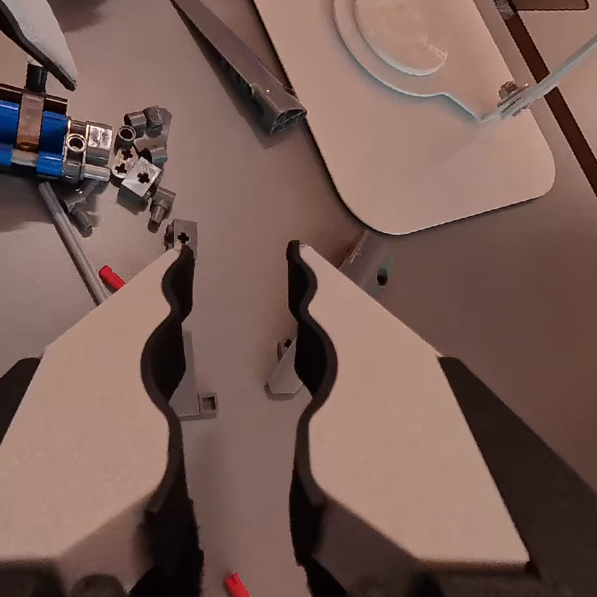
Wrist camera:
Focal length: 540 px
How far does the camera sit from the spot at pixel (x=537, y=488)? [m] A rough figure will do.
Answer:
0.08 m
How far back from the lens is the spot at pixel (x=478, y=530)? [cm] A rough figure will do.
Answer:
7 cm
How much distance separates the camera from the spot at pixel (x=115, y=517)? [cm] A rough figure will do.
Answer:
6 cm
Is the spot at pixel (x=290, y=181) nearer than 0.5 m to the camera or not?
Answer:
yes
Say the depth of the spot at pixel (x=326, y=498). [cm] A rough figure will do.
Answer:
7 cm
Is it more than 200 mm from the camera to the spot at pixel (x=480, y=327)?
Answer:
yes
